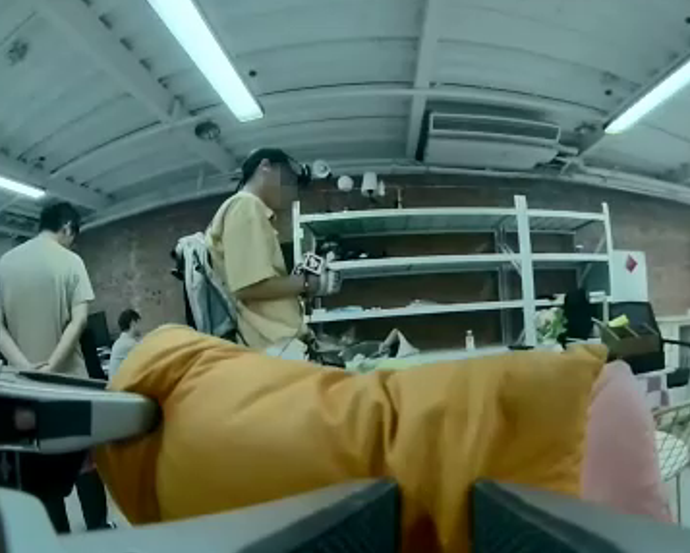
> Which of the two, point column 410, row 97 or point column 598, row 418, is further from the camera?
Point column 410, row 97
> Is point column 410, row 142 more in the foreground than point column 571, row 260?
Nope
> Tell me how far into the scene point column 689, row 213 sits, measured from the camera. Roughly is fine.
2.5 meters
> Estimate the distance from the camera to point column 534, row 72. Roughly is fine.
1.9 meters
> Is point column 296, row 234 less than 6 meters from the camera?
Yep
> Please compute the straight-line distance between point column 296, row 234 and point column 571, row 260. Roughly is fine.
2.5 meters
> For the log: distance between point column 410, row 142 and point column 598, row 418? Roughly is fine.
3.0 meters
